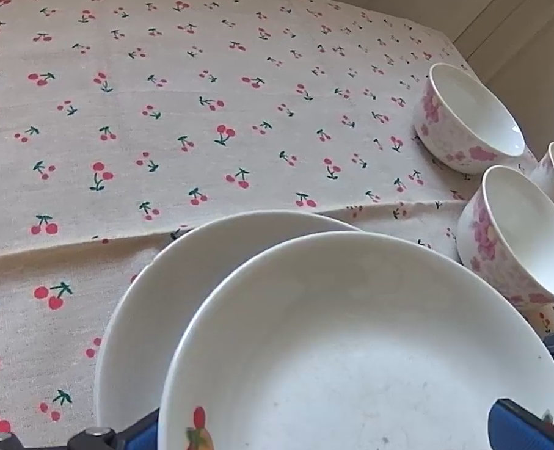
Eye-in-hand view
The camera sees the cherry-print table near column 137, row 99 at a depth of 0.272 m.
Between the spot at column 164, row 140 and the white plate near column 369, row 373, the nearer to the camera turns out to be the white plate near column 369, row 373.
Between the spot at column 484, row 214 and the spot at column 349, row 270, the one lying at greater depth is the spot at column 484, row 214.
The spot at column 501, row 14 is at a depth of 0.861 m.
Between the spot at column 328, row 145 and the spot at column 368, row 268, the lens is nearest to the spot at column 368, row 268.
In the real scene, the white plate near column 369, row 373 and the cherry-print table near column 137, row 99 are separated by 0.212 m, point to point.
The depth of the spot at column 290, row 400 is 0.158 m.
As the crow flies, the spot at column 164, row 140 to the spot at column 290, row 400 is 0.172 m.
